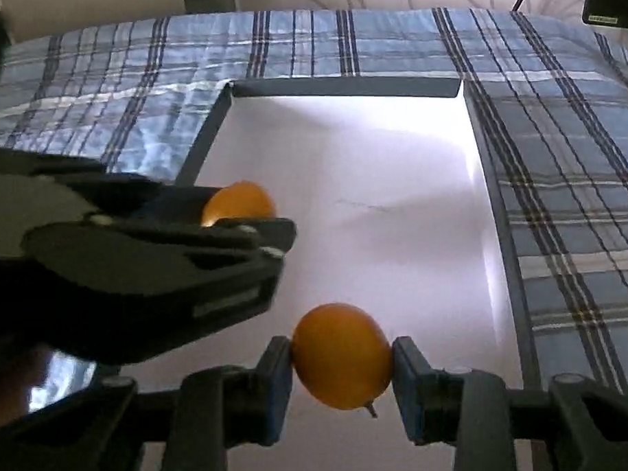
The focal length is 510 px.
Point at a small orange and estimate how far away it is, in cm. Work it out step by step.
Location: (339, 349)
Endpoints: (311, 310), (371, 401)
Span in the image = sqrt((371 - 311)**2 + (401 - 310)**2) = 109 px
Physical span ~ 2.9 cm
Depth = focal length * physical span / span in the image = 510 * 2.9 / 109 = 13.6 cm
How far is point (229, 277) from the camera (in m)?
0.139
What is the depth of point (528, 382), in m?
0.180
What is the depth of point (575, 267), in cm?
26.4
